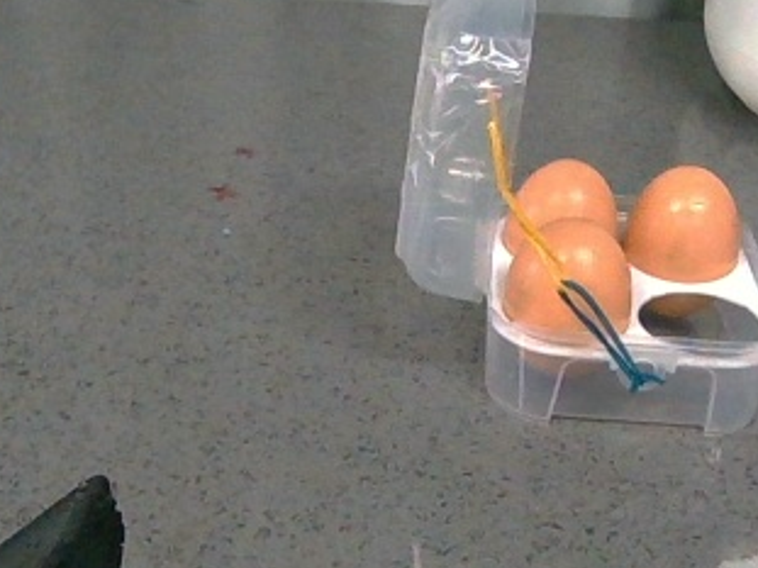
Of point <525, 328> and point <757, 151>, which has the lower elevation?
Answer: point <757, 151>
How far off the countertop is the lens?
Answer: about 20.8 centimetres
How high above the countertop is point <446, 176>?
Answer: about 8.6 centimetres
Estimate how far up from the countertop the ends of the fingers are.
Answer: about 13.5 centimetres
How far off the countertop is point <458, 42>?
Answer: about 12.5 centimetres
